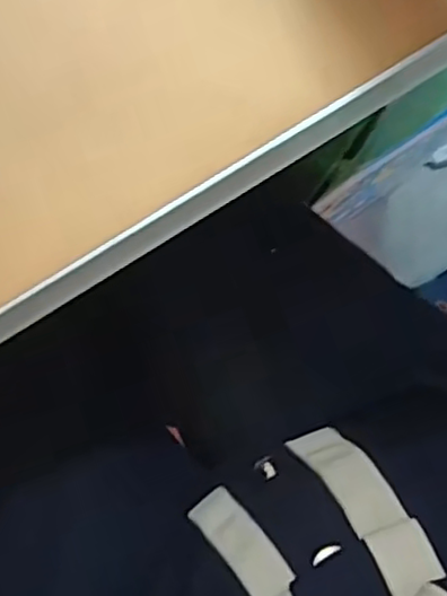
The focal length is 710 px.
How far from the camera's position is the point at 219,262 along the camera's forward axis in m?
0.548

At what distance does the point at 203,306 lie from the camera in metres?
0.547

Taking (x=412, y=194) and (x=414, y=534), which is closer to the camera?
(x=414, y=534)

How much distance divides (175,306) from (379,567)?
0.289 meters

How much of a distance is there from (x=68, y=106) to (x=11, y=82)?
0.091 ft

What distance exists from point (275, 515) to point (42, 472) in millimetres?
206

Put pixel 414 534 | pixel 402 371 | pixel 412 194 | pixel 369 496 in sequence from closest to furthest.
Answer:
pixel 414 534, pixel 369 496, pixel 402 371, pixel 412 194

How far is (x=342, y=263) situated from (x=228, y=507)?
0.759 ft

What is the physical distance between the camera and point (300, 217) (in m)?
0.542

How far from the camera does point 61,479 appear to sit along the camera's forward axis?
1.571 feet

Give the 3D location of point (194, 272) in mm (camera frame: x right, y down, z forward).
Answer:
(-23, -20, 549)

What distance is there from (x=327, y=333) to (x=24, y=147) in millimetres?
295

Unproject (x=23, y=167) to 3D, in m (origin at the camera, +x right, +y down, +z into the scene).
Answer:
(-0.089, -0.058, 0.307)

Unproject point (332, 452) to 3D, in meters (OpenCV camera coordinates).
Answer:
(0.056, 0.079, 0.375)

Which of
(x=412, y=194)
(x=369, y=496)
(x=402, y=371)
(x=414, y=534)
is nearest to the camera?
(x=414, y=534)

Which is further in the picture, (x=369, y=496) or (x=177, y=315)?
(x=177, y=315)

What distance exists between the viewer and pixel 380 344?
0.521 metres

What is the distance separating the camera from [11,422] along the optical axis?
49.3 centimetres

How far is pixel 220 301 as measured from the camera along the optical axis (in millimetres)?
547

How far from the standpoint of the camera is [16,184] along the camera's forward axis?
1.004ft

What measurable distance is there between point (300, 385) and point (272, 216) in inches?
5.09

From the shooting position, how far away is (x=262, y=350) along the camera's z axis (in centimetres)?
53.9

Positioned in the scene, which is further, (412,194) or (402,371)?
(412,194)
